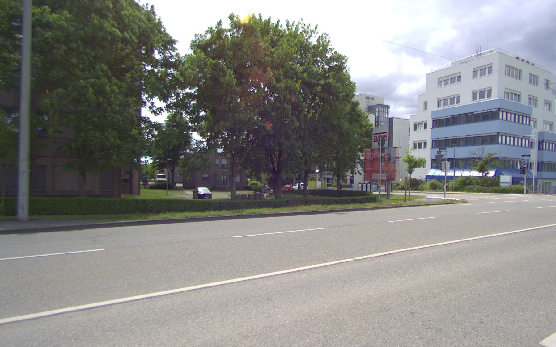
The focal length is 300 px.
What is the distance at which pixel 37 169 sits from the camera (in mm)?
20543

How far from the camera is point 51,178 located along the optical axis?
20.8 m

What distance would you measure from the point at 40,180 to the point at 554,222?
90.4 ft

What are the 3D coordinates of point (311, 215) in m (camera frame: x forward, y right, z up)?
(11.88, 1.32, -1.57)

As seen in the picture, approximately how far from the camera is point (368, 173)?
30794 mm

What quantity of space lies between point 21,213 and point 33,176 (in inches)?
485

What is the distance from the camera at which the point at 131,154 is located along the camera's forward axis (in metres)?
13.6

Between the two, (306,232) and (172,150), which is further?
(172,150)

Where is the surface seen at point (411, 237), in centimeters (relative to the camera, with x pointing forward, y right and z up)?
(757, 333, -155)

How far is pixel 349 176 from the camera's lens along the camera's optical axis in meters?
75.2

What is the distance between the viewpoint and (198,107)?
17412 mm

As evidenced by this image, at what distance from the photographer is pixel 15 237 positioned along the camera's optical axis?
7.49 meters

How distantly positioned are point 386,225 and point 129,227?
7769mm

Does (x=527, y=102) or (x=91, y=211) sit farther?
(x=527, y=102)

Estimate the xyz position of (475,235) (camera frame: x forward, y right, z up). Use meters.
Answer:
(8.00, 5.20, -1.56)

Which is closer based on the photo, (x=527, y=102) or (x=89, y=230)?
(x=89, y=230)

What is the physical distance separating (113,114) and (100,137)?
1.05m

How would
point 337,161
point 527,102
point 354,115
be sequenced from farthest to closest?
point 527,102 > point 337,161 > point 354,115

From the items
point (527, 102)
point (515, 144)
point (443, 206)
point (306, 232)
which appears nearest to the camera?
point (306, 232)

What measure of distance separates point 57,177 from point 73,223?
15243mm

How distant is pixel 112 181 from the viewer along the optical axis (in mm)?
22388

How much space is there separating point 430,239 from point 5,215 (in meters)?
14.9

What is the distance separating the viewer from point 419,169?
60.3 meters
